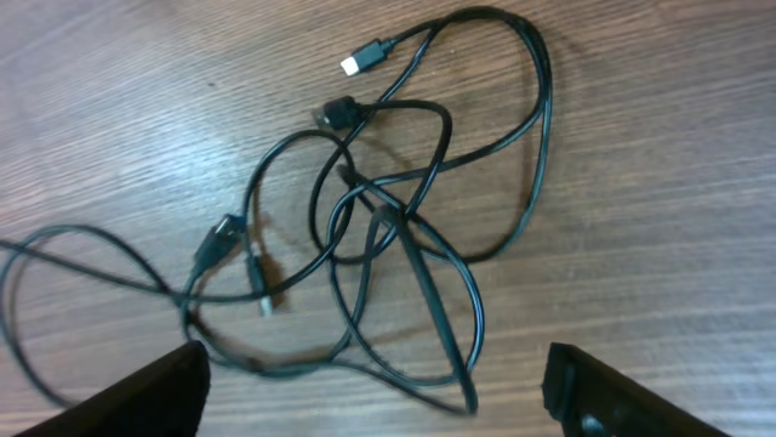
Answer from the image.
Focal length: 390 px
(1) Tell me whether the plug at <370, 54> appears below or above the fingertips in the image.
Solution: Above.
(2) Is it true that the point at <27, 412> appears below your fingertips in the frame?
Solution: Yes.
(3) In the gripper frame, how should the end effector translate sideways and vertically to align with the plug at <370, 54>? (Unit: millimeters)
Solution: 7 millimeters left, 64 millimeters up.
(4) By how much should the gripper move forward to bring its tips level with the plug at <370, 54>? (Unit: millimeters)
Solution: 136 millimeters forward.
